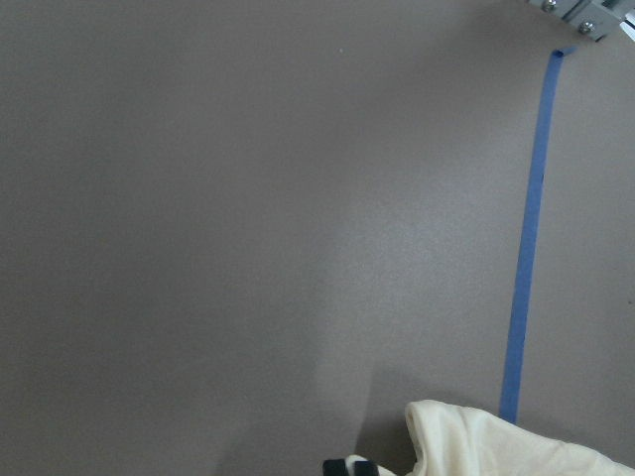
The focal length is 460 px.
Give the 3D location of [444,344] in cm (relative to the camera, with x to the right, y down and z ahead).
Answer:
(6.1, 5.0, 22.3)

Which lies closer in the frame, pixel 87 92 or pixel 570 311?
pixel 87 92

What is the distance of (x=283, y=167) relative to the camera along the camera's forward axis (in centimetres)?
22.8

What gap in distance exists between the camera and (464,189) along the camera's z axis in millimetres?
258

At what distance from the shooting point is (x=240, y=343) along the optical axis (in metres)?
0.195

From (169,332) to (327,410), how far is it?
0.243 feet

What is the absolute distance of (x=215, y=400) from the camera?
185 mm

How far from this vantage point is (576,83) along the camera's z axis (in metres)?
0.316

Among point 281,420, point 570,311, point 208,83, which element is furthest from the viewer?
point 570,311

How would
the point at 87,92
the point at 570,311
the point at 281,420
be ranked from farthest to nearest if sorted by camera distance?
the point at 570,311
the point at 87,92
the point at 281,420

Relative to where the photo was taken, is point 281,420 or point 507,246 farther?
point 507,246

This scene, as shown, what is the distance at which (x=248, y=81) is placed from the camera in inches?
9.36

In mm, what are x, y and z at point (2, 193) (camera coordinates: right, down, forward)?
(-127, -19, 185)

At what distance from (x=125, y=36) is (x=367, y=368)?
0.196m

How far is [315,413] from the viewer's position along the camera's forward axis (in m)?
0.195

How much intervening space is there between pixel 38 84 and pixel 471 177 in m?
0.222

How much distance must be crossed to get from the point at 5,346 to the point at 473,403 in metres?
0.198

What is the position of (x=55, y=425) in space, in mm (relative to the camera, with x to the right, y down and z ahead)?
(-95, 67, 166)

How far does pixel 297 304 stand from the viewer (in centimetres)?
20.8

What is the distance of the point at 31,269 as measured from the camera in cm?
18.0

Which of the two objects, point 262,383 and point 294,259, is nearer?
point 262,383

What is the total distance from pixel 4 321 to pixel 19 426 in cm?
3.9

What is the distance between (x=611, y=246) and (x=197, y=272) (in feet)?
0.796
